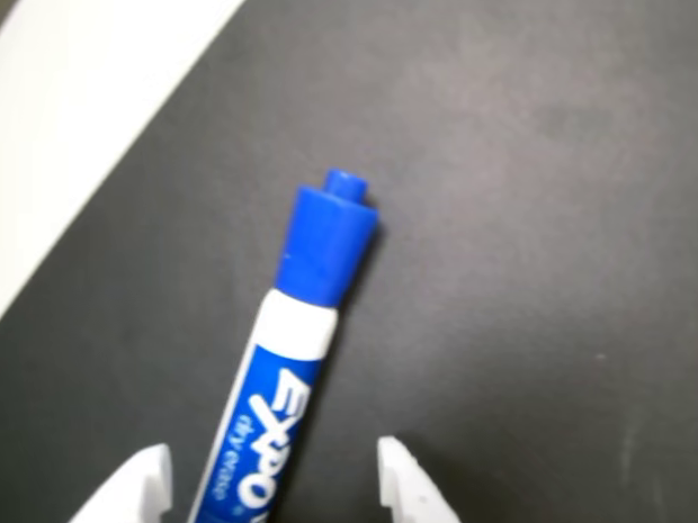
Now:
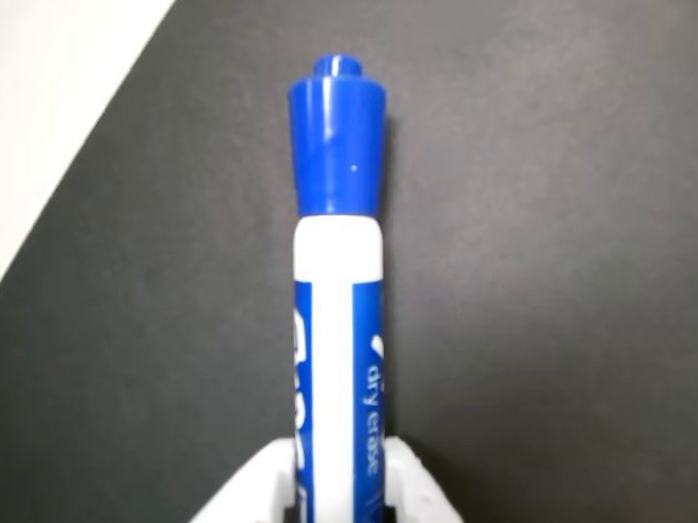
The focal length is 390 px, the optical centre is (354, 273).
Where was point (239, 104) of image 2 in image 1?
[217, 194]
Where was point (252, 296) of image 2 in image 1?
[218, 357]
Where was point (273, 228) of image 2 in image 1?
[238, 301]
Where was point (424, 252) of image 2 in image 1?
[362, 334]
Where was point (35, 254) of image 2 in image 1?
[30, 301]
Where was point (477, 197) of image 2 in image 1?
[406, 293]
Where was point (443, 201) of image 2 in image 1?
[378, 294]
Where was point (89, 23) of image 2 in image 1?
[92, 107]
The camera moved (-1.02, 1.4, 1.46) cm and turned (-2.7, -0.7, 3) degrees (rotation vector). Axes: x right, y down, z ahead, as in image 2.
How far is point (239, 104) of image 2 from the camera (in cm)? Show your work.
Match in image 1: (217, 194)
Lens distortion: small
With the camera's turn undone = (217, 194) rotated by (2.7, 0.7, -3) degrees = (217, 182)
Parallax in y = 182 − 104 = 78 px
Pixels from centre = 182 − 273 = -91 px
Depth = (focal length × move down − pixels from centre × move ahead) ÷ parallax = (390 × 1.4 − (-91) × 1.46) ÷ 78 = (546 − (-132.86)) ÷ 78 = 678.86 ÷ 78 = 8.7 cm
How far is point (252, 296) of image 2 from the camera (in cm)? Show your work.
Match in image 1: (218, 357)
Lens distortion: small
With the camera's turn undone = (218, 357) rotated by (2.7, 0.7, -3) degrees = (229, 344)
Parallax in y = 344 − 296 = 48 px
Pixels from centre = 344 − 273 = 71 px
Depth = (focal length × move down − pixels from centre × move ahead) ÷ parallax = (390 × 1.4 − 71 × 1.46) ÷ 48 = (546 − 103.66) ÷ 48 = 442.34 ÷ 48 = 9.2 cm
